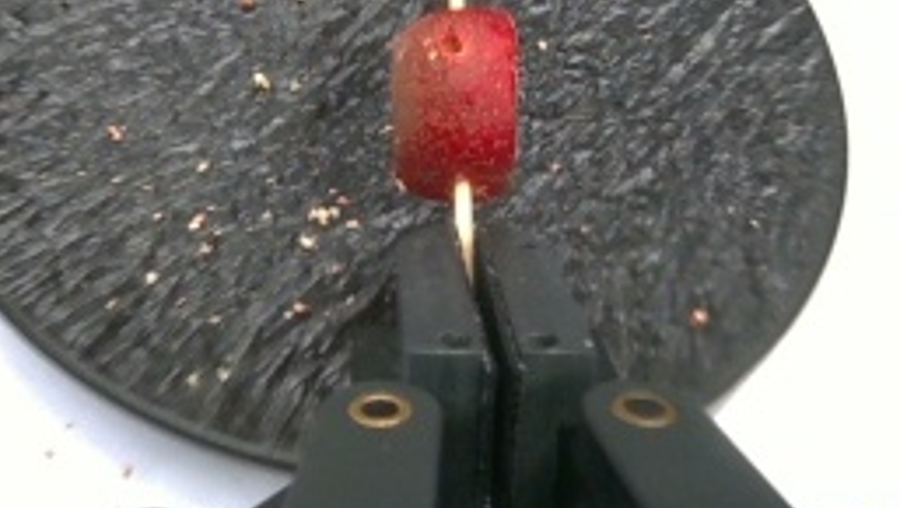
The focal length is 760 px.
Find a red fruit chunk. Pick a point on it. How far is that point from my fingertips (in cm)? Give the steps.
Where the fingertips would meet: pixel (454, 296), depth ≈ 11.4 cm
Red fruit chunk: pixel (453, 78), depth ≈ 9.8 cm
Forward = object depth − fingertip depth = 9.8 − 11.4 = -1.6 cm
Right of the fingertips ≈ -0.1 cm
Down from the fingertips ≈ -2.9 cm
Straight-line distance = √(forward² + right² + down²) = √((-1.6)² + (-0.1)² + (-2.9)²) = 3.3 cm
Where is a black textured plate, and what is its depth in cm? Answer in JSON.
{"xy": [173, 215], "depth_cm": 15.0}
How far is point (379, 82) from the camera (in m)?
0.18
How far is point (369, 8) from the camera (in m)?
0.19
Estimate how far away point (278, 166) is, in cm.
16.3
